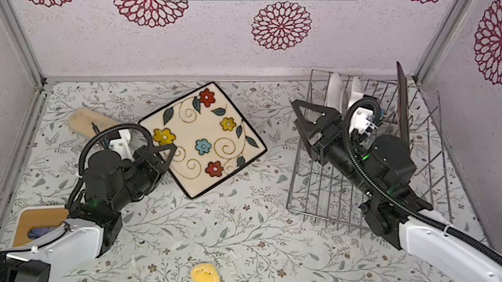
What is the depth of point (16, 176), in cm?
104.3
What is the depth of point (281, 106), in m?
1.179
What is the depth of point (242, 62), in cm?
124.6
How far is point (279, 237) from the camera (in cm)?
92.1
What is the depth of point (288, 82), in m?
1.232
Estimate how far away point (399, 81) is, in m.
0.949
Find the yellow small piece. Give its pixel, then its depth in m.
(205, 274), 0.843 m
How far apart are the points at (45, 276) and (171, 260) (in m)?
0.456
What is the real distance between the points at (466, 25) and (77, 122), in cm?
107.4
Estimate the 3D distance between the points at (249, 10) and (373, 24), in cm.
35.7
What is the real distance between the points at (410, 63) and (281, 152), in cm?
51.9
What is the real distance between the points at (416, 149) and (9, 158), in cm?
110.4
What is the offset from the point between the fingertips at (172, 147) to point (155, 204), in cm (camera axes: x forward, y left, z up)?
11.1, 5.3, -14.6
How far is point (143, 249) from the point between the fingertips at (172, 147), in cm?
24.5
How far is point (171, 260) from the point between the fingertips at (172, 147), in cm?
25.3
